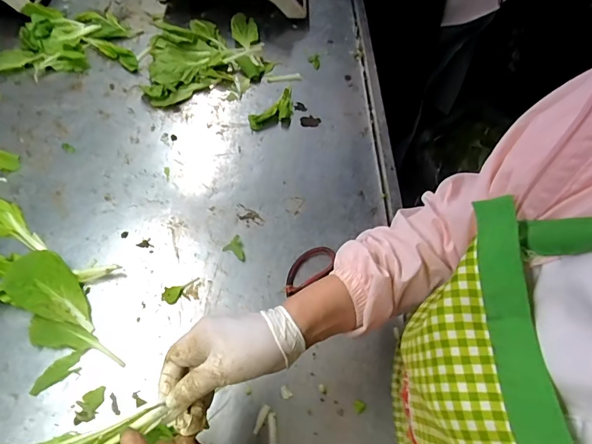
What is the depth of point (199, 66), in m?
0.78
